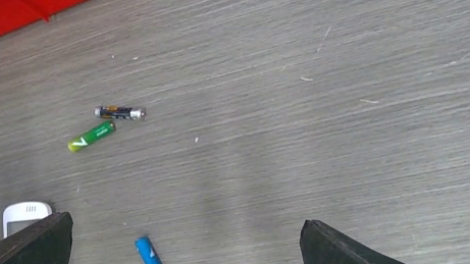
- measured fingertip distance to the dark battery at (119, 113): 0.203 metres
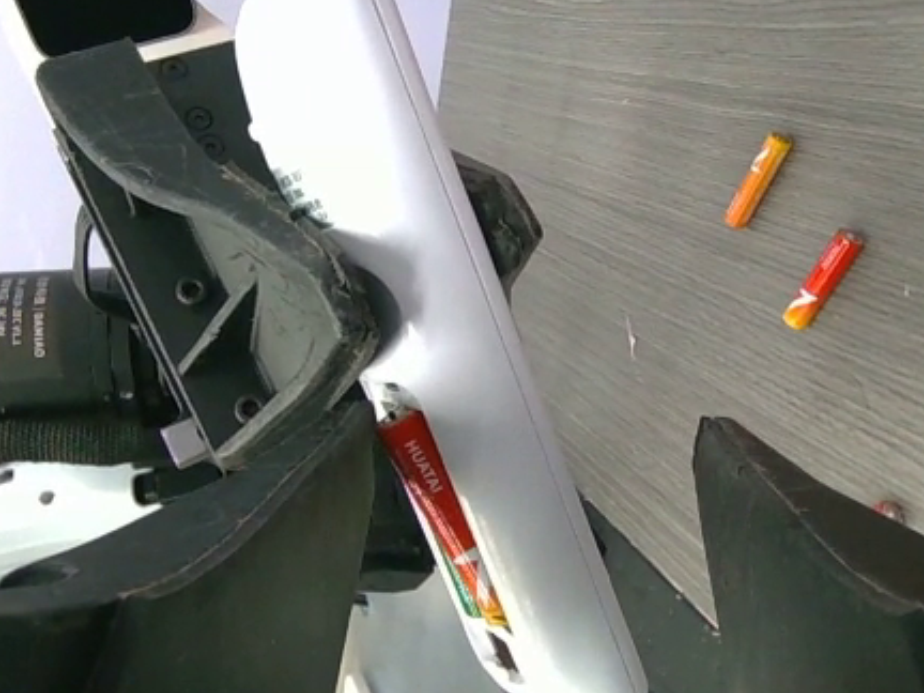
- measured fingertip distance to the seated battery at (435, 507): 0.022 metres
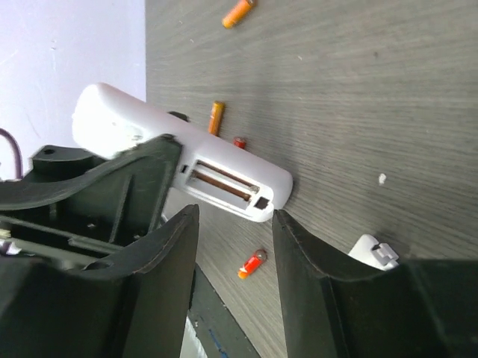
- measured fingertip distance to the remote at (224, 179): 0.042 metres
